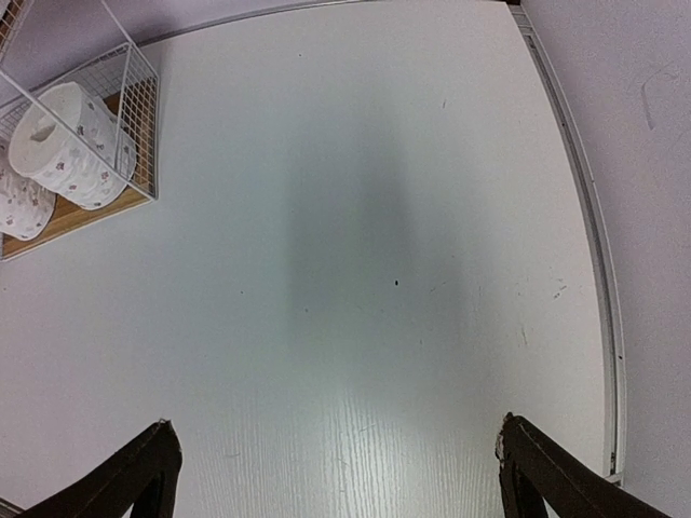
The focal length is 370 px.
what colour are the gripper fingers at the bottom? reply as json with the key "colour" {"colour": "black"}
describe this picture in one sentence a mostly empty white surface with a few scuffs is seen between two dark gripper fingers, with patterned white paper rolls in a wire rack at the top left.
In this picture, how far from the camera is the dotted roll near <70, 146>, in cm? A rough figure will do. 28 centimeters.
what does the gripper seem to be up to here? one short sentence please it looks like the open, empty gripper is moving over a bare white surface near a rack of rolls.
Camera-wise, the point at <294, 251> or the point at <77, 43>, which is closer? The point at <294, 251>.
How much distance separates the camera from the point at <215, 152>, in cm? A rough figure will do. 39 centimeters.
